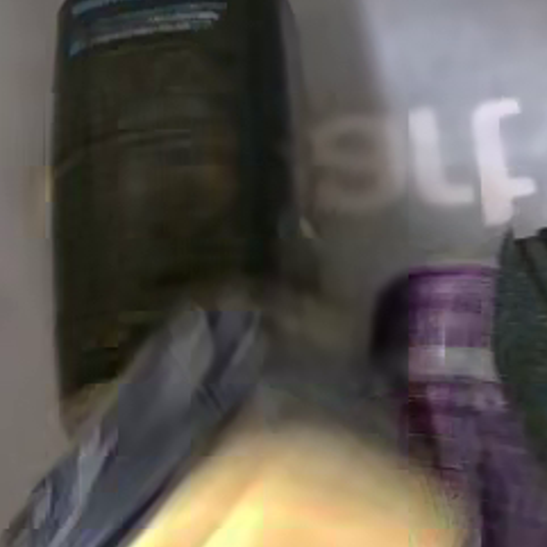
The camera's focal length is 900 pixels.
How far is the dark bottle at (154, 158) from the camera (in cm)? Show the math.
True span ≈ 6.2 cm
Endpoints: (50, 163), (295, 152)
Span in the image = √((295 − 50)² + (163 − 152)²) = 245 px
Depth = focal length × true span / span in the image = 900 × 6.2 / 245 = 22.8 cm
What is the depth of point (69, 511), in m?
0.148
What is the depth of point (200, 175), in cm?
20.9
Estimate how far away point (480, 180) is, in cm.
26.0
